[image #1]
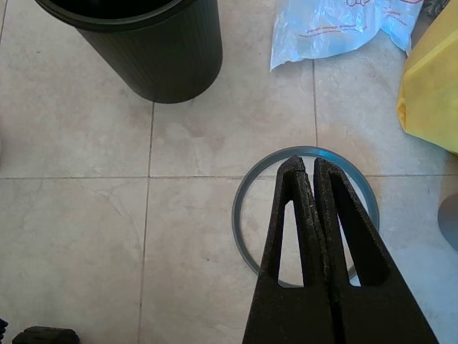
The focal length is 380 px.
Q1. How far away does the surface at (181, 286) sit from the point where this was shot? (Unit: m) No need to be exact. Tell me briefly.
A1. About 0.64 meters from the camera.

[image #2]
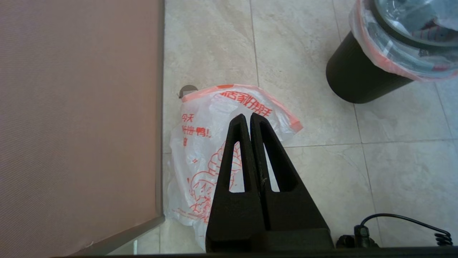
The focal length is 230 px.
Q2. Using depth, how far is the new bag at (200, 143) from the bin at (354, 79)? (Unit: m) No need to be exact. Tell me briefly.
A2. That's roughly 0.49 meters.

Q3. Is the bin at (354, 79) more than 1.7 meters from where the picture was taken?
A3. No.

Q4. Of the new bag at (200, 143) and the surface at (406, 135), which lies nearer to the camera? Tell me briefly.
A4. That would be the new bag at (200, 143).

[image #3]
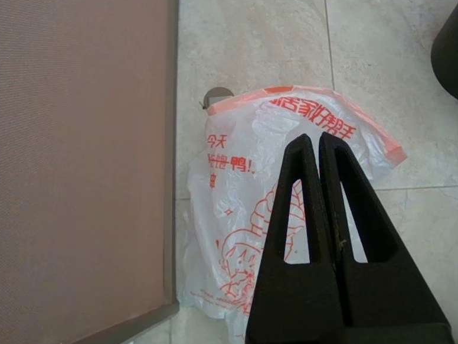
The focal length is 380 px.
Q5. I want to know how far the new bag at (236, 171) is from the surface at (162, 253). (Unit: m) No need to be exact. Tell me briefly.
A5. It's about 0.19 meters.

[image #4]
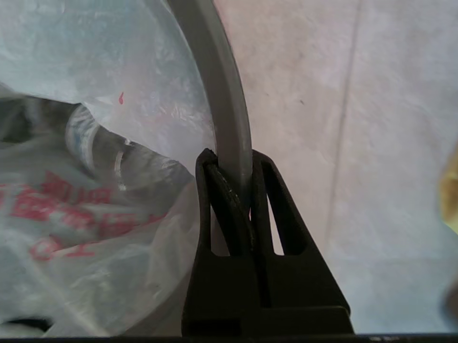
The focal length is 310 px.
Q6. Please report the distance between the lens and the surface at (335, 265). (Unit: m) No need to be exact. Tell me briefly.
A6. That's 0.48 meters.

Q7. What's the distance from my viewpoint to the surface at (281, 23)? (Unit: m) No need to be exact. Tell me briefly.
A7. Depth: 0.37 meters.

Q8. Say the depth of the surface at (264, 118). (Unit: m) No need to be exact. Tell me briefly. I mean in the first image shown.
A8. About 0.71 meters.

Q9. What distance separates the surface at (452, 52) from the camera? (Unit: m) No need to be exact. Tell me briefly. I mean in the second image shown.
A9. Estimated at 0.49 meters.

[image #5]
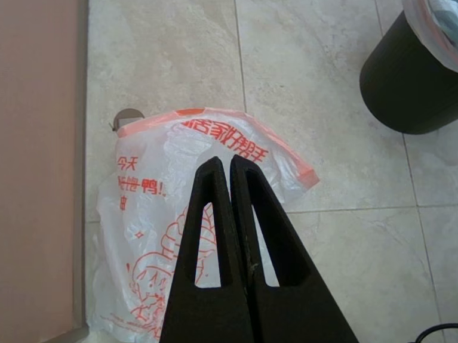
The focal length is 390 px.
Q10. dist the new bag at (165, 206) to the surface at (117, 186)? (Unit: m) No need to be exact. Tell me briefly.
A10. approx 0.09 meters

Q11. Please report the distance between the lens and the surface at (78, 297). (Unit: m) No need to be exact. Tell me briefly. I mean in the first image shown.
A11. Around 0.66 meters.

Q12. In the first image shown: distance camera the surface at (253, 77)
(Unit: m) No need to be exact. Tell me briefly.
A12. The surface at (253, 77) sits about 0.73 meters away.

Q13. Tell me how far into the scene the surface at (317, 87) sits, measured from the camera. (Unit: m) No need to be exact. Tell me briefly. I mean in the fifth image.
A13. Estimated at 0.80 meters.

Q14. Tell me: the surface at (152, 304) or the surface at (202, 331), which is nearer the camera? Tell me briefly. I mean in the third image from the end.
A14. The surface at (152, 304) is the nearer one.

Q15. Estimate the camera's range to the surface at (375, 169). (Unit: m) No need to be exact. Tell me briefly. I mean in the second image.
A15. The depth is 0.70 meters.

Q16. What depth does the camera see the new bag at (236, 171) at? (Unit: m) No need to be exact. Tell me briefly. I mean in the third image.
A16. Roughly 0.49 meters from the viewpoint.

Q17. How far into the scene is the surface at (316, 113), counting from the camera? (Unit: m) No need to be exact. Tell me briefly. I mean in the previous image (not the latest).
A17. That's 0.40 meters.

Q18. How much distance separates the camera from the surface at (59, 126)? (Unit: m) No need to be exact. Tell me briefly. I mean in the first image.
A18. 0.74 meters or so.

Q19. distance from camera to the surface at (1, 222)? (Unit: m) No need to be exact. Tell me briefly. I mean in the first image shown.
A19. I'd say 0.70 meters.

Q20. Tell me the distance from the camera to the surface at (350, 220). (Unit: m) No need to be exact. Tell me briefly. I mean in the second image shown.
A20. I'd say 0.66 meters.

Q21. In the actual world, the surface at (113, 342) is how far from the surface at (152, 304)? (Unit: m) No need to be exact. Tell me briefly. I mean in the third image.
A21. It comes to 0.12 meters.

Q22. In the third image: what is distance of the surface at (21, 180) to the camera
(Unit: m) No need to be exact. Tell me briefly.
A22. It's about 0.32 meters away.

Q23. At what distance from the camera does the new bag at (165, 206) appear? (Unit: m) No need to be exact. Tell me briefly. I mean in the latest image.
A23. Estimated at 0.48 meters.

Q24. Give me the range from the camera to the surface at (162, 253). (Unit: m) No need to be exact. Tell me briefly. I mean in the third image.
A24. Close to 0.59 meters.

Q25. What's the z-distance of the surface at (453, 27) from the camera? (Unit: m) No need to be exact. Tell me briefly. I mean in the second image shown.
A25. Roughly 0.54 meters.

